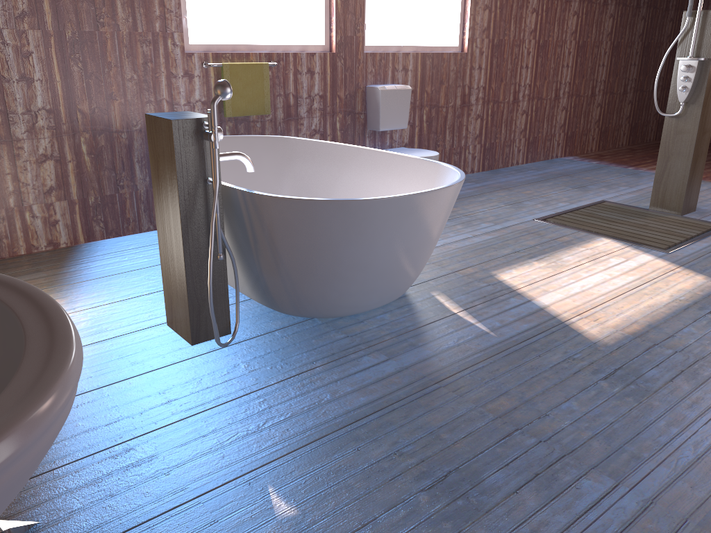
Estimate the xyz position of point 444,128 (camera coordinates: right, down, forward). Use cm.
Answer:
(85, -131, 583)

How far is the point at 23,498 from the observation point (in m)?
1.76

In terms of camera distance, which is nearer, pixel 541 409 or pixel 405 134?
pixel 541 409

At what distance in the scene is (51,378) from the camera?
555 millimetres

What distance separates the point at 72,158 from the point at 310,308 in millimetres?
2038

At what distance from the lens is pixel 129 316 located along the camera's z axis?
2.93 metres

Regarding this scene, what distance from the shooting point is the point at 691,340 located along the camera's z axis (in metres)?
2.74

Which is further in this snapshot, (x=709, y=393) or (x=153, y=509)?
(x=709, y=393)

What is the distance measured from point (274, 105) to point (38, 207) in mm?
1790

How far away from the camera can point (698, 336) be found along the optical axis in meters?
2.78

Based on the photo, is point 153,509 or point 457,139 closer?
point 153,509

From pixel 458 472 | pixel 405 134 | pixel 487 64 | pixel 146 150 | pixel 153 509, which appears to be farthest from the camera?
pixel 487 64

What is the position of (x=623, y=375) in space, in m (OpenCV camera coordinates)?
(1.06, 0.43, 2.44)

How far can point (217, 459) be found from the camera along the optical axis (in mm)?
1928

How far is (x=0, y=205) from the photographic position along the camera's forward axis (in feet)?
11.9

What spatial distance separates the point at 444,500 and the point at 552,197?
4.04 metres

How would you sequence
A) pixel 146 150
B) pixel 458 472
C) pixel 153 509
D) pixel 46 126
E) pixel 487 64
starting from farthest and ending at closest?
pixel 487 64
pixel 146 150
pixel 46 126
pixel 458 472
pixel 153 509

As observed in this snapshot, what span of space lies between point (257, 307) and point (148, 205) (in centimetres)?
162

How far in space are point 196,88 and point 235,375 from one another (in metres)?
2.50

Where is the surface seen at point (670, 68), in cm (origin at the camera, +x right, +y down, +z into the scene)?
(425, -268, 832)

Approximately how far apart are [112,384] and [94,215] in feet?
6.51

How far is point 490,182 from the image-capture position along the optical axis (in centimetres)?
586

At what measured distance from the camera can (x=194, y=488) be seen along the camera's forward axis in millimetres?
1805
